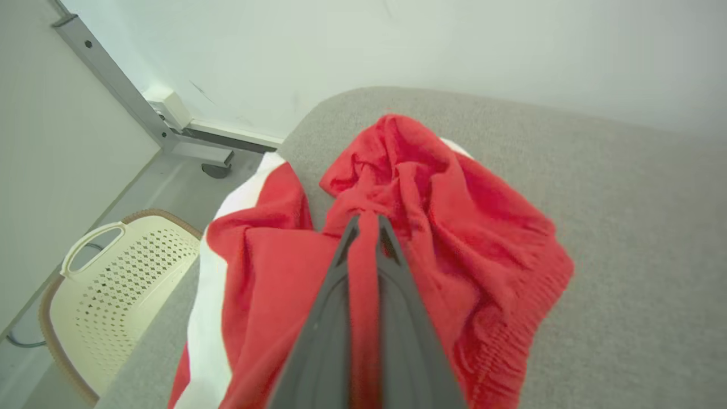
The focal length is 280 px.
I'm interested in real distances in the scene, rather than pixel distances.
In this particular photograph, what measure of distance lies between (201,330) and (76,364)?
418 millimetres

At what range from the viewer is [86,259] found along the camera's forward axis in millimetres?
489

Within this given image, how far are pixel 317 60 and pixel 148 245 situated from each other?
1.546 feet

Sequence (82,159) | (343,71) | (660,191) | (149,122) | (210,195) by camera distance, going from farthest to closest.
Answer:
1. (210,195)
2. (149,122)
3. (82,159)
4. (343,71)
5. (660,191)

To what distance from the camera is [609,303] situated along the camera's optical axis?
0.472 ft

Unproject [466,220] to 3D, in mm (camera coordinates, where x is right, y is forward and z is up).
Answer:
(54, 144, -2)

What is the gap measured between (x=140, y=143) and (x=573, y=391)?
0.820 m

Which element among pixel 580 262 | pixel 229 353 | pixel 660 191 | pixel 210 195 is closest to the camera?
pixel 229 353

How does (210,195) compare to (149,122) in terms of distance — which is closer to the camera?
(149,122)

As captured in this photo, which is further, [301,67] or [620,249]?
[301,67]

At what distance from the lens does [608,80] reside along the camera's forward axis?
0.320 m

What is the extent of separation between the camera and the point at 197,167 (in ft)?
2.442

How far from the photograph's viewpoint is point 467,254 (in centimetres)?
12.7

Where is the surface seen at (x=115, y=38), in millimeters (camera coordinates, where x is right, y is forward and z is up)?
(-540, 570, 387)

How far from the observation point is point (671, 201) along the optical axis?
17.6 centimetres

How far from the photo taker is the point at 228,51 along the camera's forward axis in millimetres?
496

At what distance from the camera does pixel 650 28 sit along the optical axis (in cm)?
26.7

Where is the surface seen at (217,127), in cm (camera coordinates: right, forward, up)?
(-36.8, 69.2, 22.4)

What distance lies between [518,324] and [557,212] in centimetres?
9.9

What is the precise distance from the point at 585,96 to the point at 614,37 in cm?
7.1

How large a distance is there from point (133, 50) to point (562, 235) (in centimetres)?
84.4

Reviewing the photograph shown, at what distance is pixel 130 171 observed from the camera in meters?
0.611

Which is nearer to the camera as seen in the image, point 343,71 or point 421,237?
point 421,237
